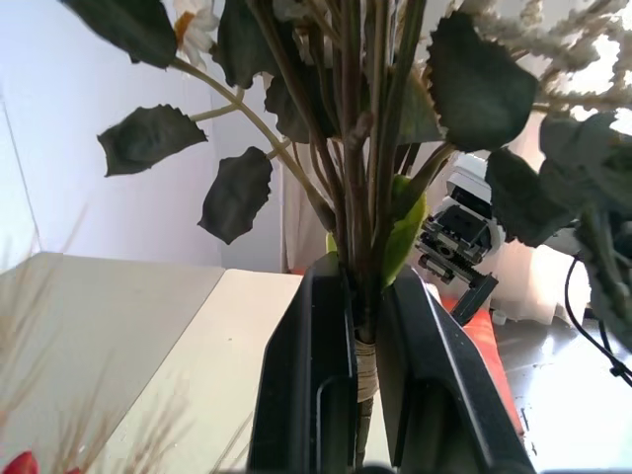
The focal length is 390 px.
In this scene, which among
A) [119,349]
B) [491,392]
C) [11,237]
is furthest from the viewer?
[11,237]

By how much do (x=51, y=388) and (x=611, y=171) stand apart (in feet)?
1.995

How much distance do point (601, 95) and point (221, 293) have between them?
70.9 centimetres

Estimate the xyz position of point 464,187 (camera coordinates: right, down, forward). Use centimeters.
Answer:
(11.9, -4.2, 31.5)

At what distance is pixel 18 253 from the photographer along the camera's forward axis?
2.559ft

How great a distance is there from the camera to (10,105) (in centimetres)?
73.4

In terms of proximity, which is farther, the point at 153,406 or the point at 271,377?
the point at 153,406

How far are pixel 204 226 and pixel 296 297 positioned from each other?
4.2 cm

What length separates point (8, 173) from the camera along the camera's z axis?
74.3 centimetres

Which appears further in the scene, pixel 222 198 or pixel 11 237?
pixel 11 237

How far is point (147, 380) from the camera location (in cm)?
50.8

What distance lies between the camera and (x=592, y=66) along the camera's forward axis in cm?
6.1

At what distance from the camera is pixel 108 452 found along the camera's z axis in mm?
409

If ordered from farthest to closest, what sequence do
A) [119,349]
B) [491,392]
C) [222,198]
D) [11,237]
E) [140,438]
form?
[11,237], [119,349], [140,438], [222,198], [491,392]

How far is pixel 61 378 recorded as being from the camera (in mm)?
505

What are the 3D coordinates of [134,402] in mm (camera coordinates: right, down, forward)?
(-223, 201, 474)

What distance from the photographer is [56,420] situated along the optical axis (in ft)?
1.462

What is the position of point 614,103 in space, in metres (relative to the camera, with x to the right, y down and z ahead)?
(0.050, -0.023, 0.065)

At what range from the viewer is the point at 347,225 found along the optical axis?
0.266 feet

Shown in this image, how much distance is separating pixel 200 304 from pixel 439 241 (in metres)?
0.483

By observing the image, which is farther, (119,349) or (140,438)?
(119,349)

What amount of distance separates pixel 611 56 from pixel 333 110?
0.046 metres

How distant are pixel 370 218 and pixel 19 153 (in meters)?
0.926
